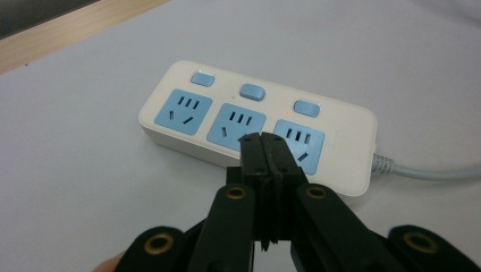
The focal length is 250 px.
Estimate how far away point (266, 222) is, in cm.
8.1
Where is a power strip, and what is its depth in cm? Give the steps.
Location: (211, 104)
Edge pixels: (149, 98), (371, 157)
Span in the image = √((371 - 149)² + (157 - 98)²) = 230 px
Physical span ≈ 16.6 cm
Depth = focal length × physical span / span in the image = 250 × 16.6 / 230 = 18.0 cm
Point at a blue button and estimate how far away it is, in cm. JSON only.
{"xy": [253, 92], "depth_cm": 18.7}
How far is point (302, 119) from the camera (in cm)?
17.8
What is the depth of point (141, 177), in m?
0.190
